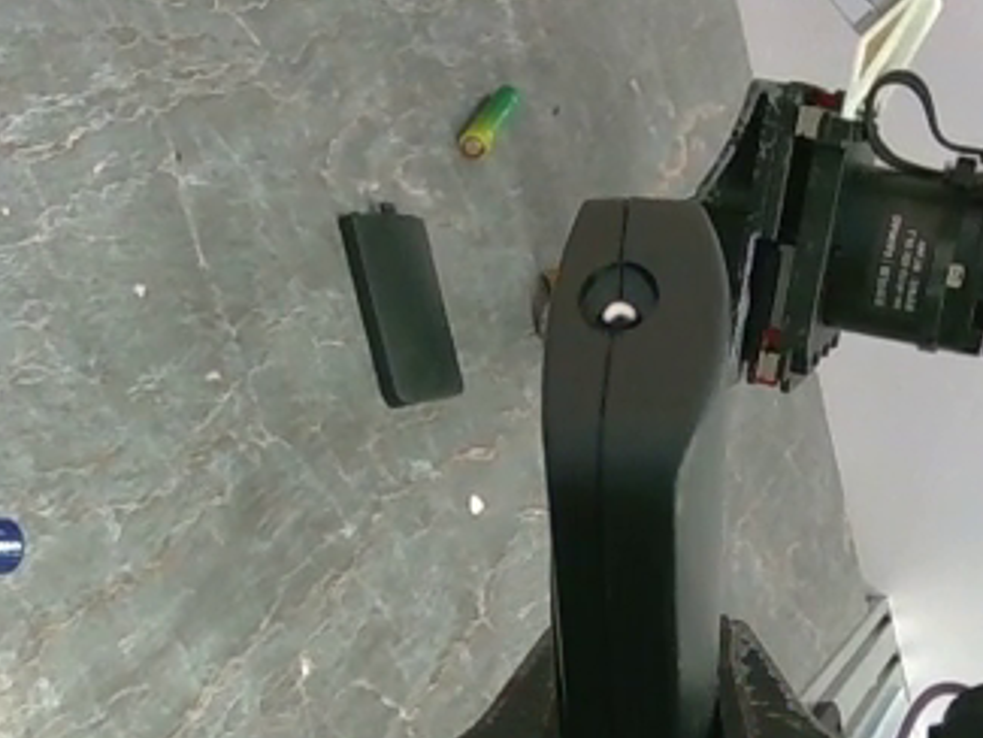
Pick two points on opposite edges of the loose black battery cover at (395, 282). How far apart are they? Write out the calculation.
True size: about 5.8 cm
Endpoints: (377, 208), (426, 402)
Apparent size = sqrt((426 - 377)^2 + (402 - 208)^2) = 200 px
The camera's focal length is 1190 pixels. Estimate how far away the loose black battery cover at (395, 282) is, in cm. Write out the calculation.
Depth = focal length * true size / apparent size = 1190 * 5.8 / 200 = 34.5 cm
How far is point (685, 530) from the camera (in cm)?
8.4
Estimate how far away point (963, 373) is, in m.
0.805
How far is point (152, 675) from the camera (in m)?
0.248
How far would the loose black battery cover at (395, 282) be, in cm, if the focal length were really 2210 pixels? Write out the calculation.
Depth = focal length * true size / apparent size = 2210 * 5.8 / 200 = 64.1 cm
